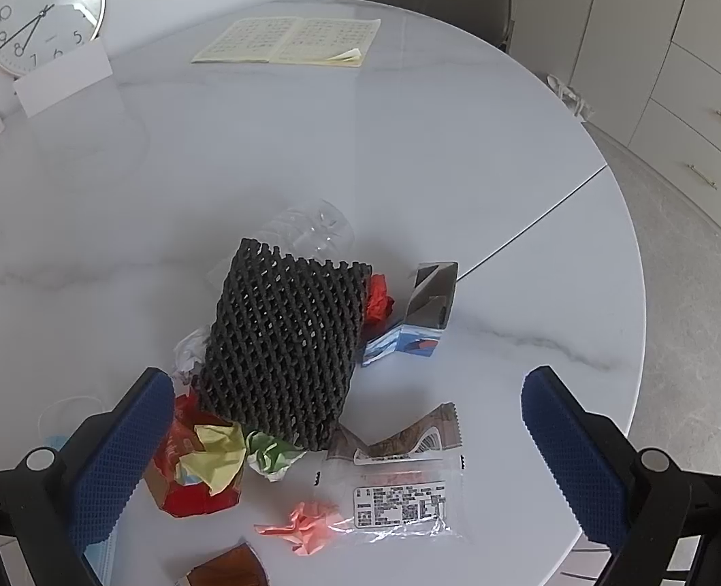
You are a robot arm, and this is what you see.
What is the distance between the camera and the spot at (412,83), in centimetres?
Approx. 55cm.

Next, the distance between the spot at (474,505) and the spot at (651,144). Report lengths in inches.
Approx. 76in.

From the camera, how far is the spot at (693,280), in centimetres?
Approx. 126cm.

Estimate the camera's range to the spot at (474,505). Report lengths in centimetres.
Approx. 27cm.

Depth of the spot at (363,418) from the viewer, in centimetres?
Approx. 30cm.

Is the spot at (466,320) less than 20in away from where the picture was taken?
Yes.

